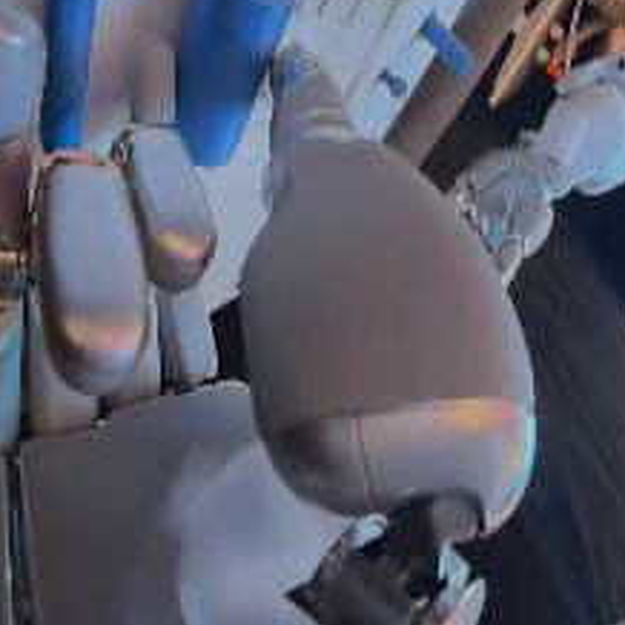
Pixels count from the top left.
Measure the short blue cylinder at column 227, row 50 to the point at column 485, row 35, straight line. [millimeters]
About 537 millimeters apart.

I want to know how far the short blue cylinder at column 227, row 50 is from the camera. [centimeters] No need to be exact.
That's 10 centimeters.

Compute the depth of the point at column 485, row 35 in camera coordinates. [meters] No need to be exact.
Approximately 0.49 meters.

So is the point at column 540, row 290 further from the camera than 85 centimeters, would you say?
yes

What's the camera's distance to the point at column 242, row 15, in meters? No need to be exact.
Its depth is about 0.10 meters.

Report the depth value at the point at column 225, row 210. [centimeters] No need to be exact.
It's 24 centimeters away.

